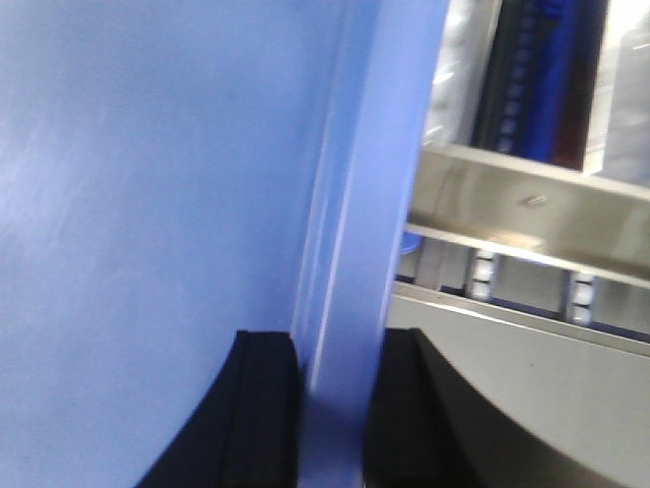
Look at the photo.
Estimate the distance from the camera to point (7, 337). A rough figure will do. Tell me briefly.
16cm, roughly.
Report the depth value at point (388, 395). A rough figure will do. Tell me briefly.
9cm or so.
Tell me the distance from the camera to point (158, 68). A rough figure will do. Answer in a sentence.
It's roughly 17cm from the lens.
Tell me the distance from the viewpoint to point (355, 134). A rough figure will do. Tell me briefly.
Approximately 10cm.
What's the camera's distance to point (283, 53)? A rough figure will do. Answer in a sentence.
The depth is 18cm.
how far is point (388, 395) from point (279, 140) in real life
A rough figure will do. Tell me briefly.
~11cm
